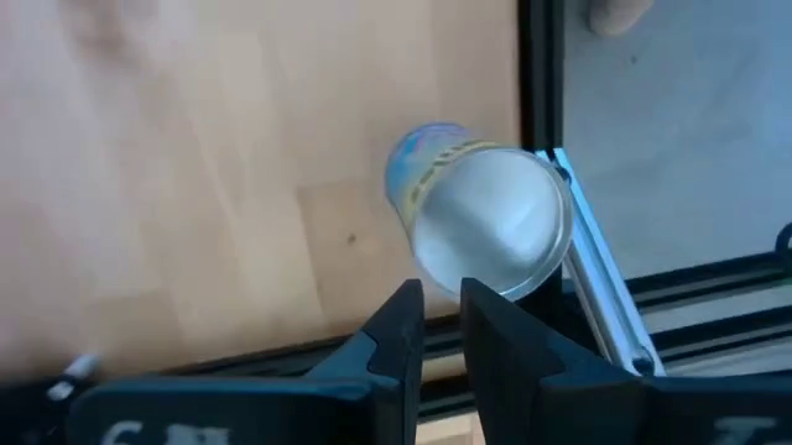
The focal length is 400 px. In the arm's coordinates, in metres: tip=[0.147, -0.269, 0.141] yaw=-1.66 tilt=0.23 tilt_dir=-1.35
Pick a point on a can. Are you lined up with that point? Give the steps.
Can: at (479, 197)
Where the gripper would land: (363, 191)
Gap right in the image ≈ 0.036 m
Gap up in the image ≈ 0.015 m
Image right, in the arm's axes = (cos(yaw), sin(yaw)) = (cos(-1.66), sin(-1.66)) = (-0.089, -0.996)
Image up, in the arm's axes = (-sin(yaw), cos(yaw)) = (0.996, -0.089)
Move = gap right × image right + gap up × image up = 0.036 × (-0.089, -0.996) + 0.015 × (0.996, -0.089) = (0.012, -0.037) m
Goal = tip + move = (0.147, -0.269) + (0.012, -0.037) = (0.159, -0.306) m
Distance to move = √(0.012² + (-0.037)²) = 0.039 m
Lined up (within 0.02 m)? 0.039 ≥ 0.02, so no
